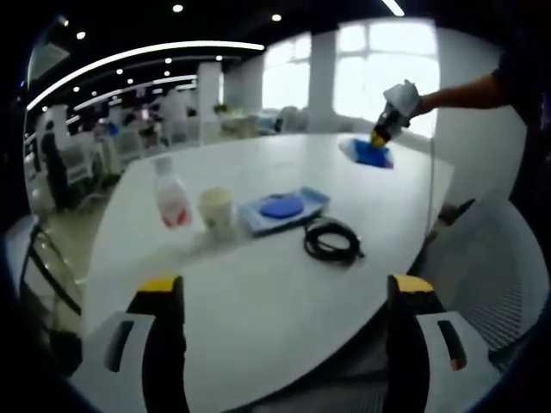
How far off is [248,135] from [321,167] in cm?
302.1

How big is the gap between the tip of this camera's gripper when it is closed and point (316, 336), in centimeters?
14.1

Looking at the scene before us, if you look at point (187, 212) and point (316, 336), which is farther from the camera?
point (187, 212)

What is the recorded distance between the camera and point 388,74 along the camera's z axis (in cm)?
178.3

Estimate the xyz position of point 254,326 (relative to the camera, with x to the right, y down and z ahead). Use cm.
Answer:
(-3.7, 16.0, 19.5)

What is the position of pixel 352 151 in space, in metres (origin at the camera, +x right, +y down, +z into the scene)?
(0.165, -0.119, 0.402)

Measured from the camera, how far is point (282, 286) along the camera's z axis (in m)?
0.256

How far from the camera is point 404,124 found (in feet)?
1.066

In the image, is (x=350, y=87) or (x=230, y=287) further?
(x=350, y=87)

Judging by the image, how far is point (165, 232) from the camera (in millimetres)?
337

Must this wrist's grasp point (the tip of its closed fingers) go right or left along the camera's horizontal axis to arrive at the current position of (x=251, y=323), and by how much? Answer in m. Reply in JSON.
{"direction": "left", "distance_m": 0.038}

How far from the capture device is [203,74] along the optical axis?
4151mm

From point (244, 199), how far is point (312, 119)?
5.050 ft

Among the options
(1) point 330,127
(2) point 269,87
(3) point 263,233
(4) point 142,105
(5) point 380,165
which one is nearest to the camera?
(3) point 263,233

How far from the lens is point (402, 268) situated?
27.4 centimetres

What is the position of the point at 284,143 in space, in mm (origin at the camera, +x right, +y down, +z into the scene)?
(11, -367, 1103)

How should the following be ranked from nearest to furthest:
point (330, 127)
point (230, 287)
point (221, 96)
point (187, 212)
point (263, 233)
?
point (230, 287)
point (187, 212)
point (263, 233)
point (330, 127)
point (221, 96)

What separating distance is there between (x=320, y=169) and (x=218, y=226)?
1.638 ft

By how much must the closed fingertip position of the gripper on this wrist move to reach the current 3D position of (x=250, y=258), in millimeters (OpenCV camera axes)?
(-52, 47, 178)

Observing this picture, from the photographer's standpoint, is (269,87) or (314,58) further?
(269,87)

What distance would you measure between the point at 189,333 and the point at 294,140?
1.197 m

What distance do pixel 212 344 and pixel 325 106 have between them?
3.370 meters

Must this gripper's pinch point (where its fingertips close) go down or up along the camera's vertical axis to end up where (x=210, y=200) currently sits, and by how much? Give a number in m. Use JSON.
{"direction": "up", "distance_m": 0.053}

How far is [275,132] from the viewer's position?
2.711m

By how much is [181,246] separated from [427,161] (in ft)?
5.445

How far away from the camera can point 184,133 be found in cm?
198.2

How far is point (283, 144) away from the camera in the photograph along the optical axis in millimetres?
1085
